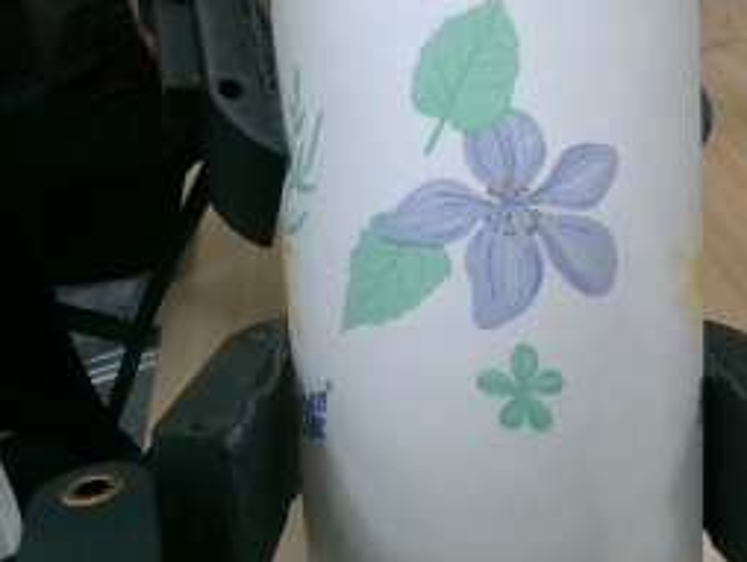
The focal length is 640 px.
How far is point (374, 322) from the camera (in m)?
0.07
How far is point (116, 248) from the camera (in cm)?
133.3
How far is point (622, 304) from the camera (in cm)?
6.8
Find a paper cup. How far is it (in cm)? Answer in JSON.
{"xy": [489, 95], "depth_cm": 6.6}
